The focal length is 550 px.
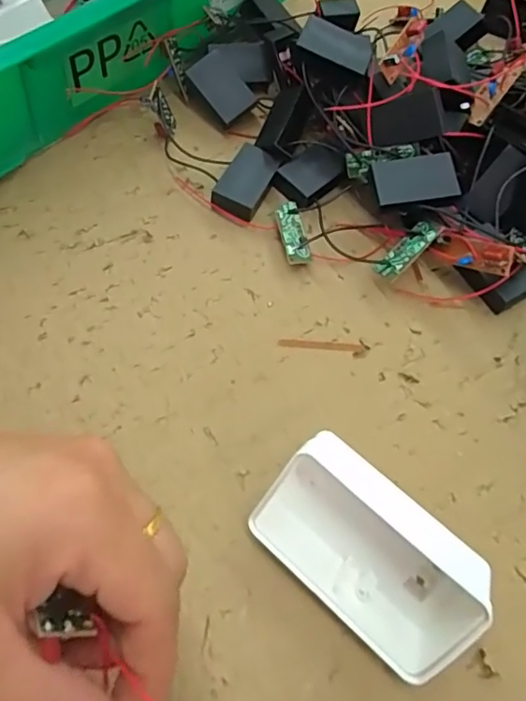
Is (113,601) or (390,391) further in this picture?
(390,391)

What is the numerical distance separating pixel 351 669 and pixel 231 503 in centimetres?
8.1

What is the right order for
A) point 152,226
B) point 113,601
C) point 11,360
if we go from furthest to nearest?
point 152,226
point 11,360
point 113,601

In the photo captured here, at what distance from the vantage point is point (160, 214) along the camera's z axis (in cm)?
34.2

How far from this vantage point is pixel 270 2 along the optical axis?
0.407 meters

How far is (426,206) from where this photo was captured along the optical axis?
1.035 feet

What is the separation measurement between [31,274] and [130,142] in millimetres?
117

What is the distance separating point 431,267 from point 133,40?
24.6cm

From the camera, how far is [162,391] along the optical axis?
0.990ft

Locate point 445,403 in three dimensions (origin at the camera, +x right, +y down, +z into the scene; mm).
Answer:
(96, 25, 315)

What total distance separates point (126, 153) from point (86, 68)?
6.0cm

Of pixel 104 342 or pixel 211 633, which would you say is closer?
pixel 211 633

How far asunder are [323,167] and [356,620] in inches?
9.58

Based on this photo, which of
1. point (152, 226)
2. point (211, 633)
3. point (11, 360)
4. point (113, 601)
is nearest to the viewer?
point (113, 601)

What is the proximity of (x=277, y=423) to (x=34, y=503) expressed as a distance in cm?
15.7

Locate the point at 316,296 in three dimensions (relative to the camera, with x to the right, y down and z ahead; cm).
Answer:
(3.1, -3.4, 33.2)

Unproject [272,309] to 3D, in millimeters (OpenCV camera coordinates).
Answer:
(5, -26, 325)

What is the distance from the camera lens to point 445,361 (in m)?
0.323

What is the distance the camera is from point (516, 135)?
0.319m

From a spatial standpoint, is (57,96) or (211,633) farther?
(57,96)

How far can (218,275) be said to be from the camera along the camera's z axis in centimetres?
33.0

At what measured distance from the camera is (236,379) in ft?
1.013

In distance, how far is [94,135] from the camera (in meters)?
0.360
